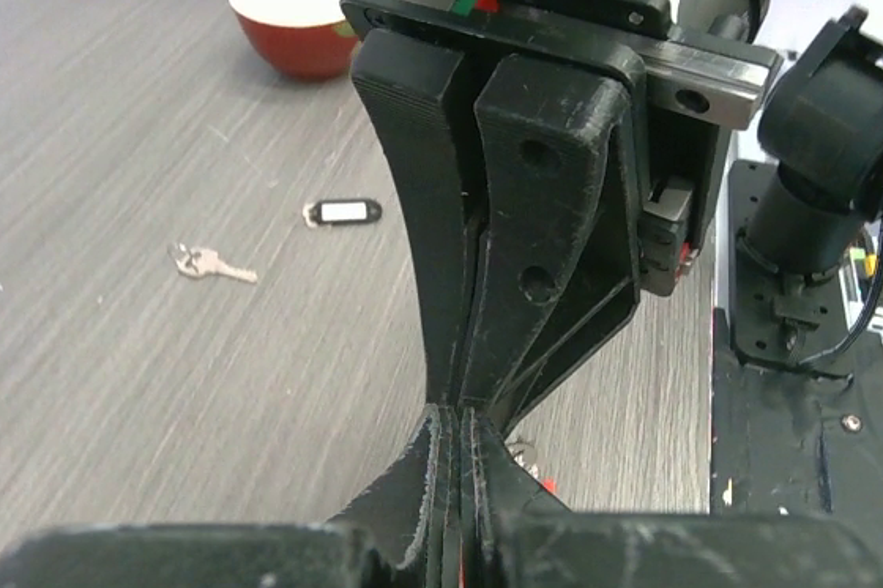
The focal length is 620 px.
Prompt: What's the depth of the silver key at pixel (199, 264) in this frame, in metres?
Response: approx. 0.396 m

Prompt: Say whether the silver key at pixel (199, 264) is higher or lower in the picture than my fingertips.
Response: higher

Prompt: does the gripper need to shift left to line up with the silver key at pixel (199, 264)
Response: yes

